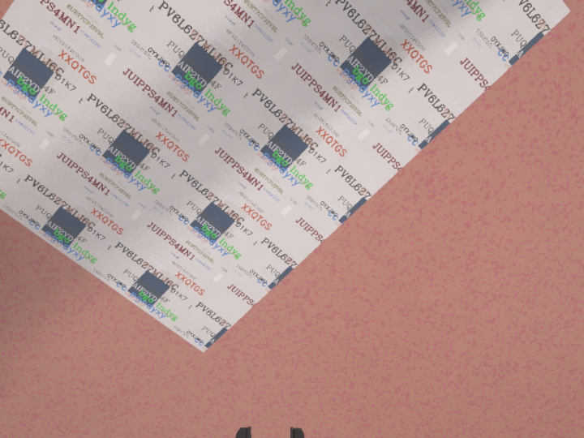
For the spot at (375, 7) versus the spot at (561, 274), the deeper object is the spot at (561, 274).
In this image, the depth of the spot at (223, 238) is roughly 31.5 centimeters.
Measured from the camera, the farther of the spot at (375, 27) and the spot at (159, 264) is the spot at (159, 264).
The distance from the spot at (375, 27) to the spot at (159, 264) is 18.9 centimeters.
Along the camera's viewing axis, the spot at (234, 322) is 34.1 centimeters out.
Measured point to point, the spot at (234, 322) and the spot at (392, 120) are 16.5 centimeters apart.
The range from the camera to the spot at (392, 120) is 28.7 centimeters.
